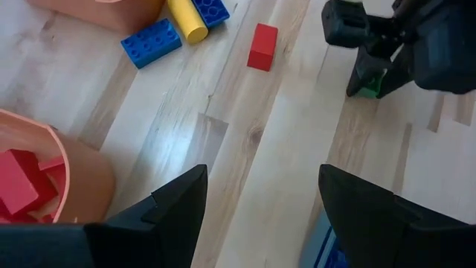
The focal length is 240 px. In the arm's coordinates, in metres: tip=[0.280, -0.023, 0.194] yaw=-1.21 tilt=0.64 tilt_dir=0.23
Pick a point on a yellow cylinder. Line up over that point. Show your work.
Yellow cylinder: pixel (190, 25)
Spot straight below the gripper: (234, 195)
Offset right in the image ≈ -0.057 m
Offset up in the image ≈ 0.196 m
Image right, in the arm's axes = (cos(yaw), sin(yaw)) = (cos(-1.21), sin(-1.21)) = (0.353, -0.936)
Image up, in the arm's axes = (-sin(yaw), cos(yaw)) = (0.936, 0.353)
Move = offset right · image right + offset up · image up = -0.057 · (0.353, -0.936) + 0.196 · (0.936, 0.353) = (0.163, 0.123) m
New position = tip + move = (0.280, -0.023) + (0.163, 0.123) = (0.443, 0.100) m
Length of the move = √(0.163² + 0.123²) = 0.204 m
Lined up already (within 0.02 m)? 0.204 ≥ 0.02, so no
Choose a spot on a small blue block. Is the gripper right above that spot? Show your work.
Small blue block: pixel (147, 45)
Spot straight below the gripper: (234, 195)
Offset right in the image ≈ -0.107 m
Offset up in the image ≈ 0.173 m
Image right, in the arm's axes = (cos(yaw), sin(yaw)) = (cos(-1.21), sin(-1.21)) = (0.353, -0.936)
Image up, in the arm's axes = (-sin(yaw), cos(yaw)) = (0.936, 0.353)
Move = offset right · image right + offset up · image up = -0.107 · (0.353, -0.936) + 0.173 · (0.936, 0.353) = (0.124, 0.161) m
New position = tip + move = (0.280, -0.023) + (0.124, 0.161) = (0.404, 0.138) m
Length of the move = √(0.124² + 0.161²) = 0.203 m
Lined up (within 0.02 m)? 0.203 ≥ 0.02, so no
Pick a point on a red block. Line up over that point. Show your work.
Red block: pixel (263, 45)
Spot straight below the gripper: (234, 195)
Offset right in the image ≈ 0.034 m
Offset up in the image ≈ 0.180 m
Image right, in the arm's axes = (cos(yaw), sin(yaw)) = (cos(-1.21), sin(-1.21)) = (0.353, -0.936)
Image up, in the arm's axes = (-sin(yaw), cos(yaw)) = (0.936, 0.353)
Move = offset right · image right + offset up · image up = 0.034 · (0.353, -0.936) + 0.180 · (0.936, 0.353) = (0.180, 0.032) m
New position = tip + move = (0.280, -0.023) + (0.180, 0.032) = (0.460, 0.009) m
Length of the move = √(0.180² + 0.032²) = 0.183 m
Lined up already (within 0.02 m)? 0.183 ≥ 0.02, so no
